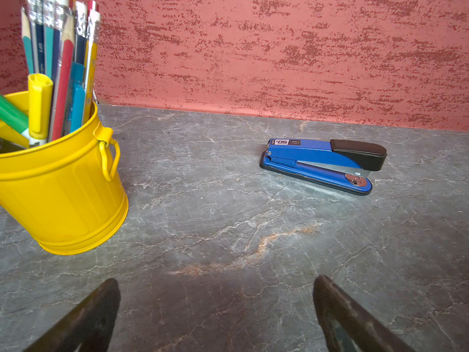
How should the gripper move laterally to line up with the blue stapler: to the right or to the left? right
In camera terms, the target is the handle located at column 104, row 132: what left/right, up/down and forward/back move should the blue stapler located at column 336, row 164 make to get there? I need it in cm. left 25.4 / up 1.9 / back 10.1
